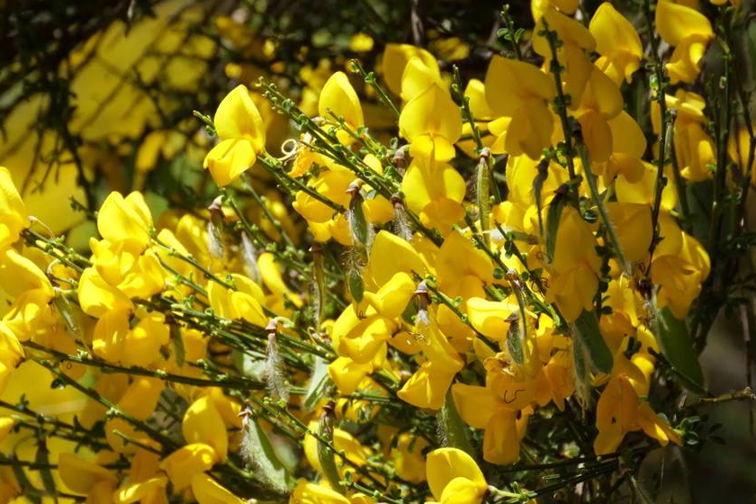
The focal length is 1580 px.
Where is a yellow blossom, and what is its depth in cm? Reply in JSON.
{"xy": [236, 138], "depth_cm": 39.7}
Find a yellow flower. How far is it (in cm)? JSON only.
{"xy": [574, 266], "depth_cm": 35.7}
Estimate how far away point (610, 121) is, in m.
0.375
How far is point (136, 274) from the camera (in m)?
0.402
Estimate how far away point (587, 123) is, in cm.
36.6
